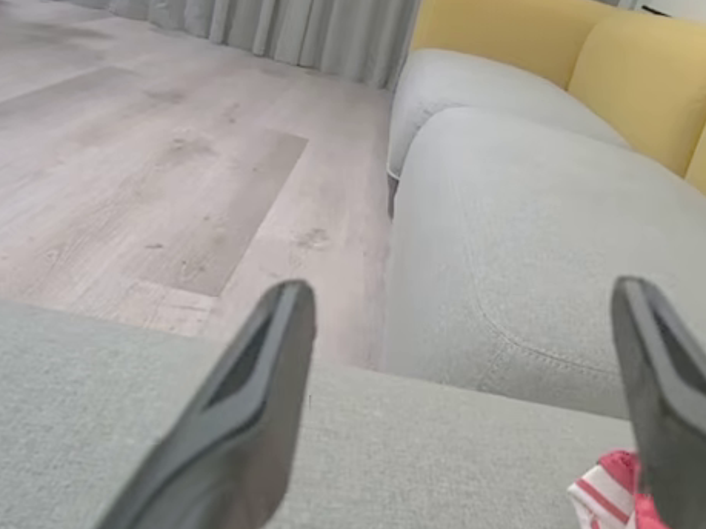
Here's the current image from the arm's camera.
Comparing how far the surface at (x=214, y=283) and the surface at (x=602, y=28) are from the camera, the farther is the surface at (x=602, y=28).
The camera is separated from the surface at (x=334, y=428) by 0.4 m.
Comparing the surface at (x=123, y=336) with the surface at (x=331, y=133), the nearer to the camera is the surface at (x=123, y=336).
